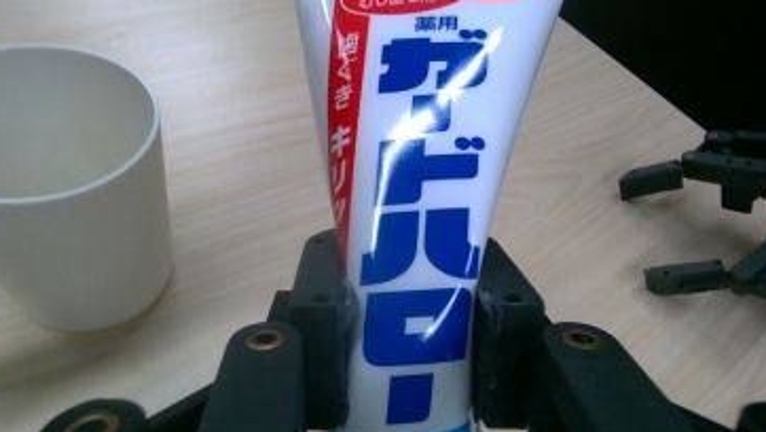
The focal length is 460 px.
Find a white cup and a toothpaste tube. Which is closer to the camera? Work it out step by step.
White cup: at (34, 149), depth ≈ 18.9 cm
Toothpaste tube: at (424, 51), depth ≈ 8.0 cm
Comparison: 8.0 < 18.9
Closer to the camera: toothpaste tube
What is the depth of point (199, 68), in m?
0.328
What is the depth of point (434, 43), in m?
0.080
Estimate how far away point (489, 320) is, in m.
0.078
